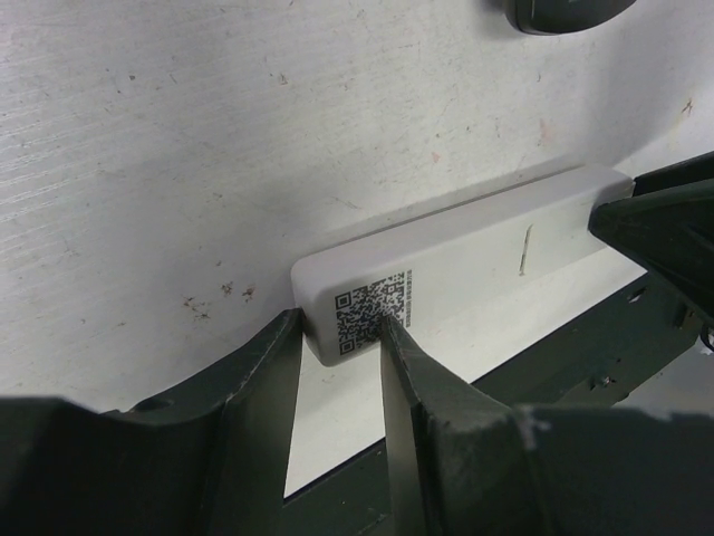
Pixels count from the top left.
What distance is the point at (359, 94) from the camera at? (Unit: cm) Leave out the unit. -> 12.9
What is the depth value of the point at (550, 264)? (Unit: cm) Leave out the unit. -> 18.2
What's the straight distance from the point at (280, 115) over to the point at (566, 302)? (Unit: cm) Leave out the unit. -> 19.7
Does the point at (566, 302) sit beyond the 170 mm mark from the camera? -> Yes
